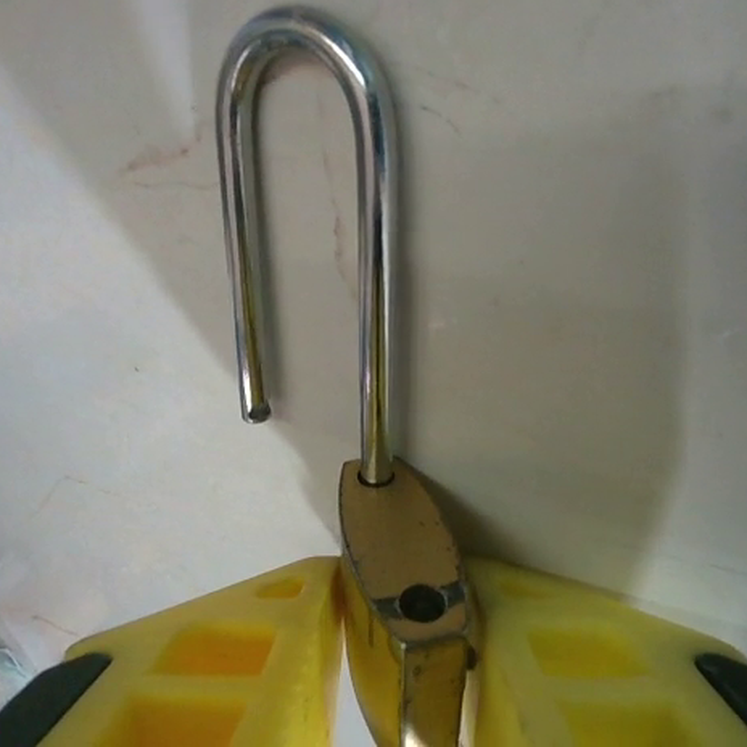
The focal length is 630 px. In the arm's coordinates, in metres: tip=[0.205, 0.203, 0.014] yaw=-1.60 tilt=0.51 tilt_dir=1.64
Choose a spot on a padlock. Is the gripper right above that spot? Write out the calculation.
Padlock: at (404, 570)
Going straight down, the gripper lands at: (406, 587)
Error right in the image: about 0.007 m
Error up in the image: about 0.019 m
Image right, in the arm's axes = (cos(yaw), sin(yaw)) = (cos(-1.60), sin(-1.60)) = (-0.029, -1.000)
Image up, in the arm's axes = (-sin(yaw), cos(yaw)) = (1.000, -0.029)
Move = error right * image right + error up * image up = 0.007 * (-0.029, -1.000) + 0.019 * (1.000, -0.029) = (0.019, -0.008) m
New position = tip + move = (0.205, 0.203) + (0.019, -0.008) = (0.224, 0.195) m
Length of the move = sqrt(0.019^2 + (-0.008)^2) = 0.021 m
Lined up (within 0.02 m)? 0.021 >= 0.02, so no
